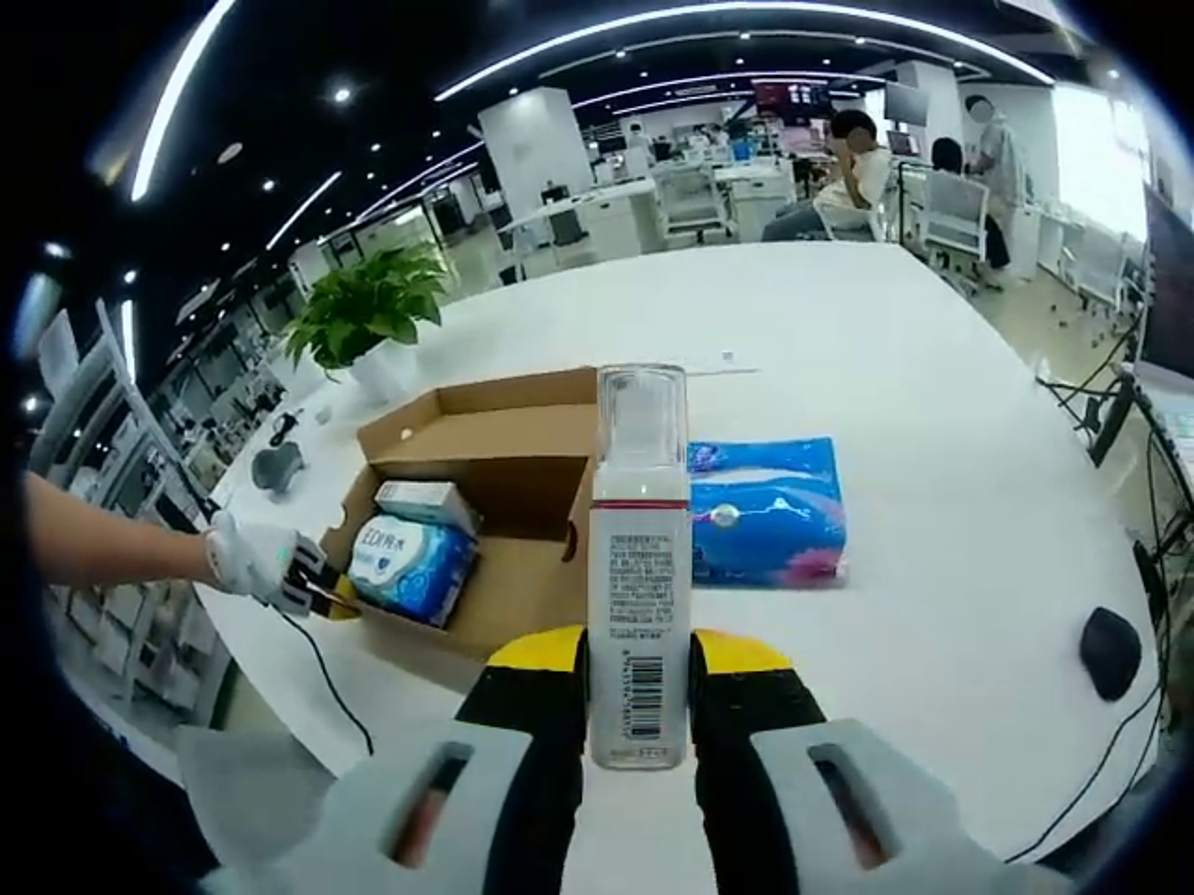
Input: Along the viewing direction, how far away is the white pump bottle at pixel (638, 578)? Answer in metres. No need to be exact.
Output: Depth: 0.10 meters.
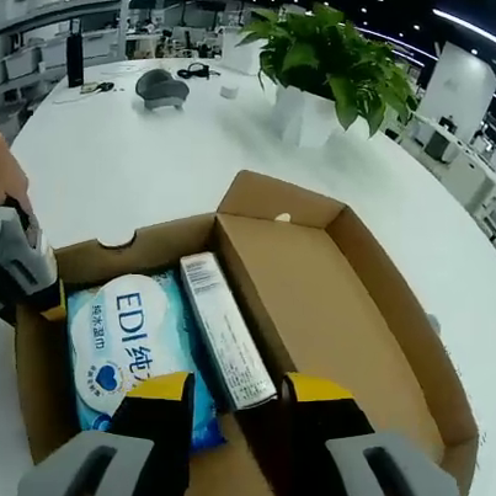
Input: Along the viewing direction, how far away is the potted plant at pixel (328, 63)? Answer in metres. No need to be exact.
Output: Depth: 0.33 meters.
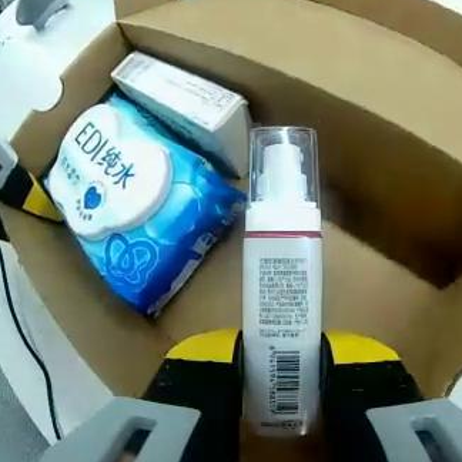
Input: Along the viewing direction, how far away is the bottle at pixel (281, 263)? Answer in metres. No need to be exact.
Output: Depth: 0.10 meters.
